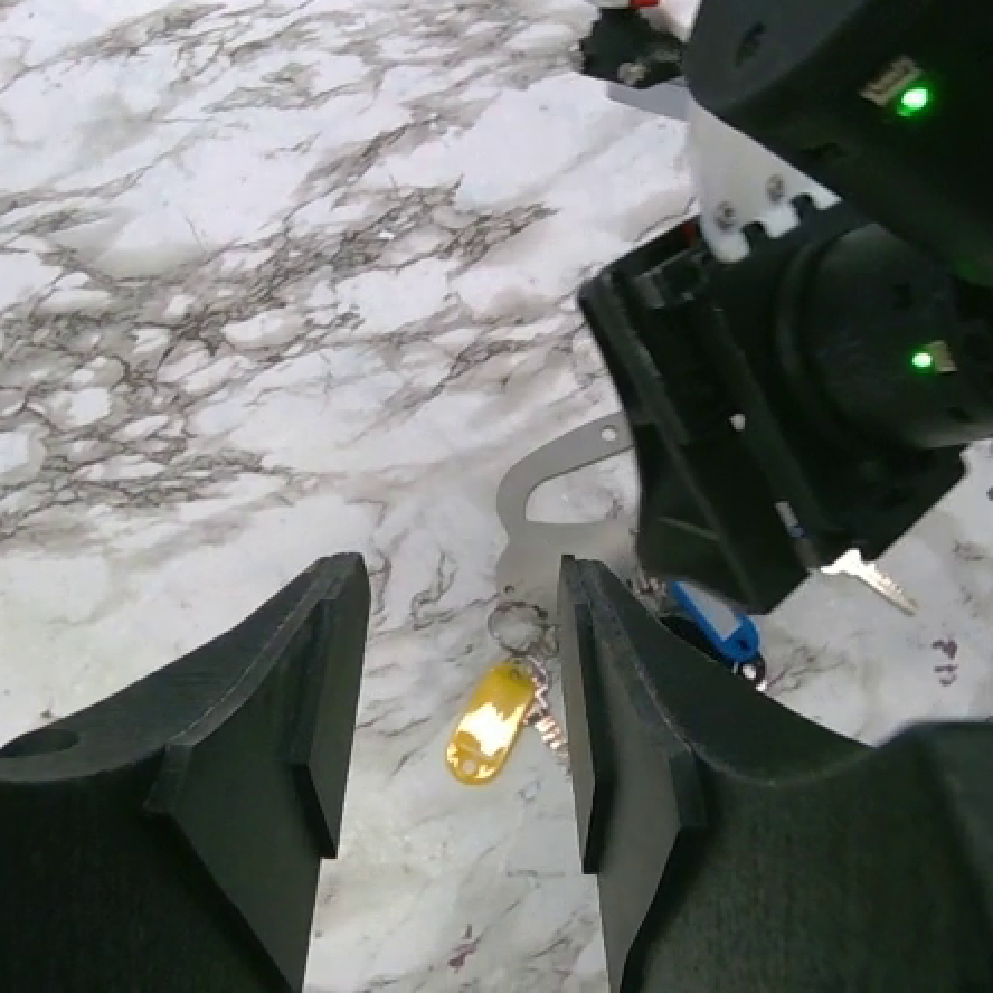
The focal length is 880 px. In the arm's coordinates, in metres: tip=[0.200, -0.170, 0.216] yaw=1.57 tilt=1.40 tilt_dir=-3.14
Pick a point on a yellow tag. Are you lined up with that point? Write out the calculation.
Yellow tag: pixel (490, 723)
Going straight down, the gripper lands at: (501, 793)
Offset right in the picture ~ -0.004 m
Offset up in the picture ~ 0.025 m
Picture right, in the arm's axes = (cos(yaw), sin(yaw)) = (cos(1.57), sin(1.57)) = (0.001, 1.000)
Picture up, in the arm's axes = (-sin(yaw), cos(yaw)) = (-1.000, 0.001)
Move = offset right * picture right + offset up * picture up = -0.004 * (0.001, 1.000) + 0.025 * (-1.000, 0.001) = (-0.025, -0.004) m
Goal = tip + move = (0.200, -0.170) + (-0.025, -0.004) = (0.175, -0.174) m
Length of the move = sqrt((-0.025)**2 + (-0.004)**2) = 0.025 m
Lined up (within 0.02 m)? 0.025 >= 0.02, so no
